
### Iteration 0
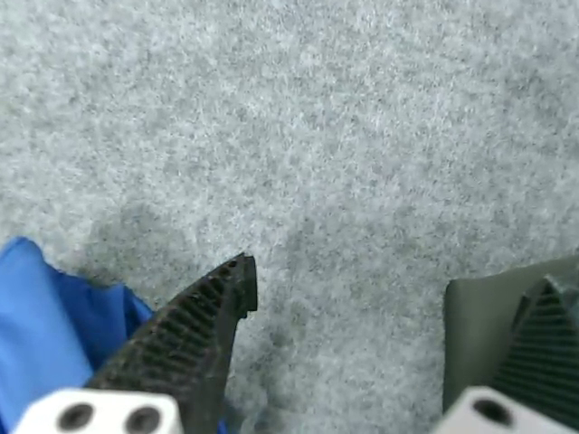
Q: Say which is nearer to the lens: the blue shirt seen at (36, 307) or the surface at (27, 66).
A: the blue shirt seen at (36, 307)
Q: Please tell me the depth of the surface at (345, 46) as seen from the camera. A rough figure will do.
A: 15 cm
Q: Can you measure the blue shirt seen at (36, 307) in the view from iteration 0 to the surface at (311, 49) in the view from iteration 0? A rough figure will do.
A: 12 cm

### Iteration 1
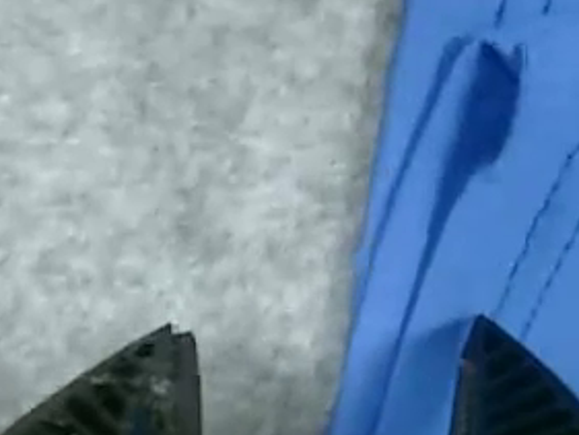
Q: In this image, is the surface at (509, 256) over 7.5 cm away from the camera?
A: yes
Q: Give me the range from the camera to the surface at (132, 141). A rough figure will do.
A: 12 cm
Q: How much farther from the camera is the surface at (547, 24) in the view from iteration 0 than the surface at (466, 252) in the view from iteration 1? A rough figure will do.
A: 2 cm
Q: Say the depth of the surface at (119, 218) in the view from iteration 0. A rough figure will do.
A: 14 cm

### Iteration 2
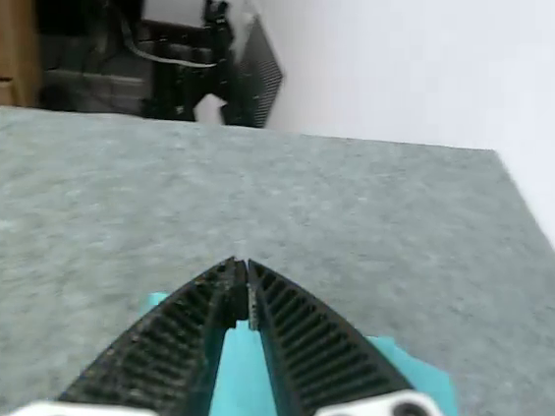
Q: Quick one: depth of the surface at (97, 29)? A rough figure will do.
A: 117 cm
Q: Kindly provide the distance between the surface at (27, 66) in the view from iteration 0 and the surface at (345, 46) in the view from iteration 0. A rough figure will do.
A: 11 cm
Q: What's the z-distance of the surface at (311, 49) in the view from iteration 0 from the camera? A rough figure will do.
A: 15 cm
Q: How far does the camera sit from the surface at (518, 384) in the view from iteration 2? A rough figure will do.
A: 32 cm
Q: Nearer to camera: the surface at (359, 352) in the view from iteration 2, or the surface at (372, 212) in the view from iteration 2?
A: the surface at (359, 352) in the view from iteration 2
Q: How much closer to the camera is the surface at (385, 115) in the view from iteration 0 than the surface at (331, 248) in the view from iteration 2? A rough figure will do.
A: 20 cm
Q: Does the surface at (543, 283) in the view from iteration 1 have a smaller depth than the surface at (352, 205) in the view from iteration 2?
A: yes
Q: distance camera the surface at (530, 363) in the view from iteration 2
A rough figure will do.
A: 33 cm
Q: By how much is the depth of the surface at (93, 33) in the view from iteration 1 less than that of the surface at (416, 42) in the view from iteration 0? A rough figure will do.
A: 3 cm
